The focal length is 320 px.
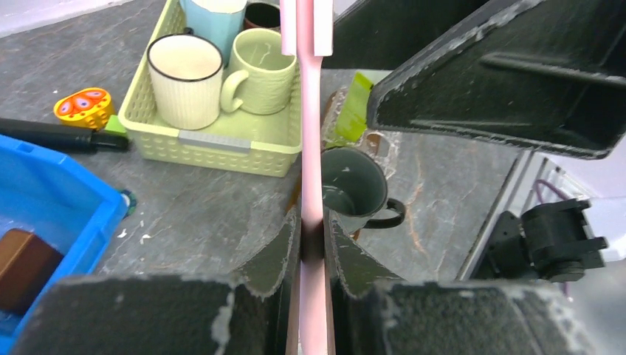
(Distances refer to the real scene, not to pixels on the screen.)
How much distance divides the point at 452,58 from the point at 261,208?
0.36m

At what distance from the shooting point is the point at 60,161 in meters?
0.27

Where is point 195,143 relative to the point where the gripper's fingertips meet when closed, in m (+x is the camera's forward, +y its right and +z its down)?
(0.210, -0.137, -0.058)

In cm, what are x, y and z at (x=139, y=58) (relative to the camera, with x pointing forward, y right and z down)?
(49.4, -27.8, -18.8)

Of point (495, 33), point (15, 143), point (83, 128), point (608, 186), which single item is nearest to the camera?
point (495, 33)

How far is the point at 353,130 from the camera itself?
0.38 m

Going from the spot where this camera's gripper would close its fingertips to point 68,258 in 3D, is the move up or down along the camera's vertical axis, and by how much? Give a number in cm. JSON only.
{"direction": "down", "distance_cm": 5.4}

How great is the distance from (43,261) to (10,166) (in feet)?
0.31

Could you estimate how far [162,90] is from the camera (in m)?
0.39

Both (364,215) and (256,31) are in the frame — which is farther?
(256,31)

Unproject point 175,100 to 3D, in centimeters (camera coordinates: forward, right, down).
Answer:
(39.5, -17.7, -9.7)

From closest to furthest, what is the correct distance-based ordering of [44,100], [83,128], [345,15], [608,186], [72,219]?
1. [345,15]
2. [72,219]
3. [83,128]
4. [44,100]
5. [608,186]

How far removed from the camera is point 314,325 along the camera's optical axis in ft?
0.40

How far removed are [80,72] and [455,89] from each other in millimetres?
540

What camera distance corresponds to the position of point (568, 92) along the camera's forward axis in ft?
0.33

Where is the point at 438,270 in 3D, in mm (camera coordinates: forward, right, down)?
(452, 171, 130)

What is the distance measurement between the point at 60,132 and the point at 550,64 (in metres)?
0.46

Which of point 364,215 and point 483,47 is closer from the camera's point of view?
point 483,47

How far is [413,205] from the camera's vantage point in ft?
1.63

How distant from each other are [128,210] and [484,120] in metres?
0.39

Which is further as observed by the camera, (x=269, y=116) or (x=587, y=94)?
(x=269, y=116)

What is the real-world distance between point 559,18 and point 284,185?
1.267 ft

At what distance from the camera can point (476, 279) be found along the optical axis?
17.86 inches

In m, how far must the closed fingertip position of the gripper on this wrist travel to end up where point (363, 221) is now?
0.20

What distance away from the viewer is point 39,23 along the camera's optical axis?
47.7cm

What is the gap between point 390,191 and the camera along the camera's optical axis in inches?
19.69

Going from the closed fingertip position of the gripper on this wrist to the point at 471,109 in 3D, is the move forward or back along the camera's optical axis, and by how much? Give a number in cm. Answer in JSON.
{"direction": "back", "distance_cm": 5.1}
